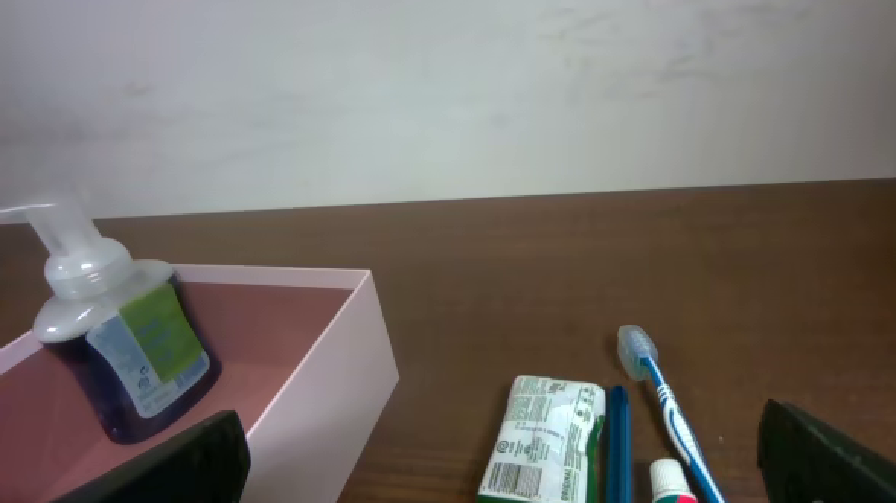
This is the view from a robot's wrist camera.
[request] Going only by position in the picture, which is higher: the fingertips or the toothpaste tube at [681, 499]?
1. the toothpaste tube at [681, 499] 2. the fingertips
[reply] 2
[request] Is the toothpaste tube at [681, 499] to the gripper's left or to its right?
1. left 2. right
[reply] 2
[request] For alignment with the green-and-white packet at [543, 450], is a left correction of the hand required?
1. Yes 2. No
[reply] 2
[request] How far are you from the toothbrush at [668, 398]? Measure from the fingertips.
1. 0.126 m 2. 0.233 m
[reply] 2
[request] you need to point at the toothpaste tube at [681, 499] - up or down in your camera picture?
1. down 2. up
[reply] 1
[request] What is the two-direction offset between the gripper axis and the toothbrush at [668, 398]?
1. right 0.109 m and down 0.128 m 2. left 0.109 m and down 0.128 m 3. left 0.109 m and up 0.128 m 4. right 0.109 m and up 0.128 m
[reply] 1
